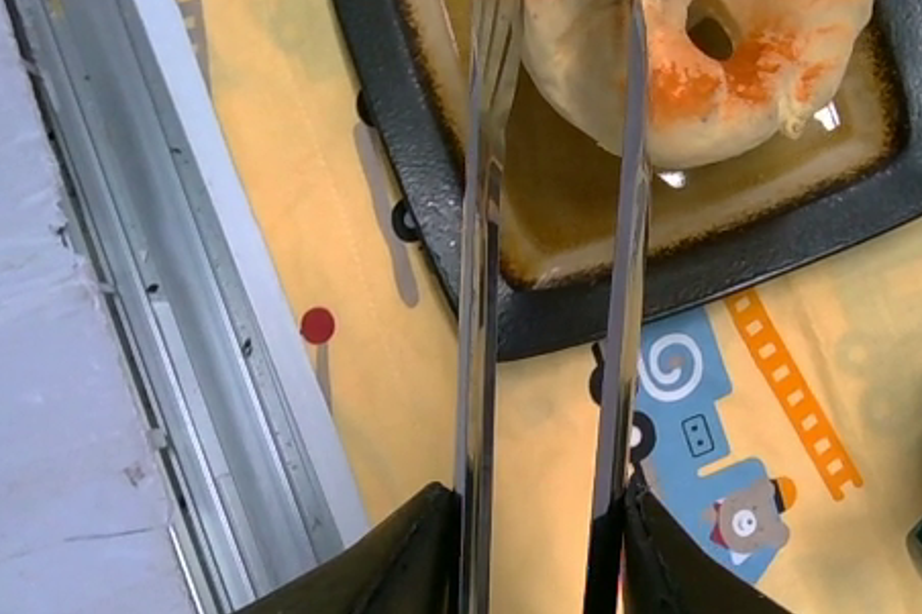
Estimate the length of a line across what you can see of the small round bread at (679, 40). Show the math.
Physical size ≈ 9.2 cm
Edge pixels: (525, 40), (855, 40)
Size in pixels = 855 - 525 = 330 px
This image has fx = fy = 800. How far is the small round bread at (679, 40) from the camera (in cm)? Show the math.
Distance from the camera = focal length × physical size / size in pixels = 800 × 9.2 / 330 = 22.3 cm
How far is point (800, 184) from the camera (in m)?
0.289
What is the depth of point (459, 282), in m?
0.287
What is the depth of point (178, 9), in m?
0.310
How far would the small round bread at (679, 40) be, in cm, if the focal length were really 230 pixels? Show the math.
Distance from the camera = focal length × physical size / size in pixels = 230 × 9.2 / 330 = 6.4 cm
